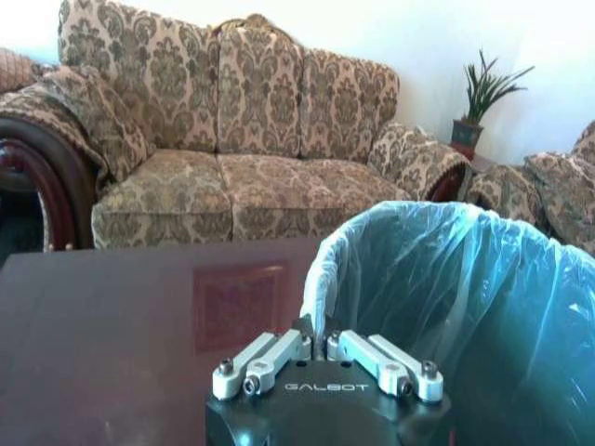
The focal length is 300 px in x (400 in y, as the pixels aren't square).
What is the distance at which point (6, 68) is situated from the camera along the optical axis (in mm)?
1300

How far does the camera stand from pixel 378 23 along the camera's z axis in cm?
226.5

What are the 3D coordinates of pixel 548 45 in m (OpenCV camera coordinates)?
(2.316, -1.279, 2.812)

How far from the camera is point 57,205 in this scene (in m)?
1.090

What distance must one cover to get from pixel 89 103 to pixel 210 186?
508mm

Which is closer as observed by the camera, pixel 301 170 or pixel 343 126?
pixel 301 170

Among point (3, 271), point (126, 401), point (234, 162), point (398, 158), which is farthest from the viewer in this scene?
point (398, 158)

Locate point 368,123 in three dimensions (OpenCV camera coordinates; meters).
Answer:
(0.466, -0.538, 2.089)

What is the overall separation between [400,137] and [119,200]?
1.646 m

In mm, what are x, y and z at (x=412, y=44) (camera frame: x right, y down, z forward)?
(894, -1103, 2419)

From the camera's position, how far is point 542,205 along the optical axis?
1.632 meters

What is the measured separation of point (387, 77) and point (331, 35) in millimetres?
462

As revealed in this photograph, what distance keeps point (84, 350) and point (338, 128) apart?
1707mm

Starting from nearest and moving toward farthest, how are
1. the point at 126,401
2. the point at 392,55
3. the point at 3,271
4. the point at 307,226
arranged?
the point at 126,401, the point at 3,271, the point at 307,226, the point at 392,55

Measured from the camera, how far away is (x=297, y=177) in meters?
1.608

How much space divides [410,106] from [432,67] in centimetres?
30.4

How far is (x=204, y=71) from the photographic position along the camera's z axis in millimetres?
1659

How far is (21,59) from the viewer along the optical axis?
1.392 metres

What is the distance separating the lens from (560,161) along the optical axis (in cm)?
163.3

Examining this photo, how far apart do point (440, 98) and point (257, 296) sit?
2541 mm

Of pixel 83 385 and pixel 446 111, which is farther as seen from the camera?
pixel 446 111

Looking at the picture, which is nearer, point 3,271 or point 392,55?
point 3,271

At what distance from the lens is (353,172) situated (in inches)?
72.92
